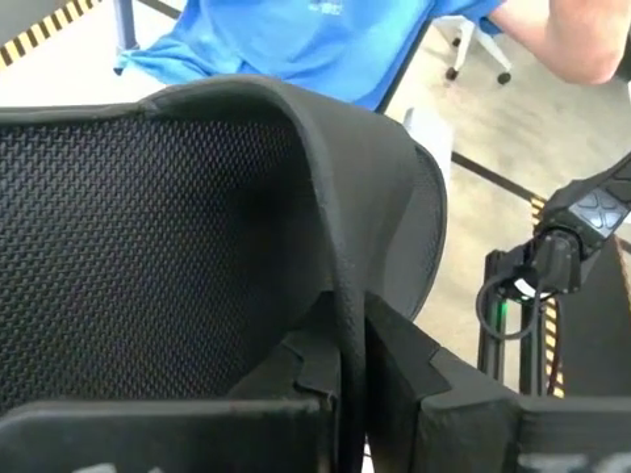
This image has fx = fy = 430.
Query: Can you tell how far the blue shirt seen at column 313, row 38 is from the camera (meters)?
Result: 0.58
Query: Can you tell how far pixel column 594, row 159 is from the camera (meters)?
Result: 2.43
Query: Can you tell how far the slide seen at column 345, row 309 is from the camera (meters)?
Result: 0.08
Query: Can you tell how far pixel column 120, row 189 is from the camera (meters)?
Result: 0.10
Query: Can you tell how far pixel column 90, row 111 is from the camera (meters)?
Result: 0.10
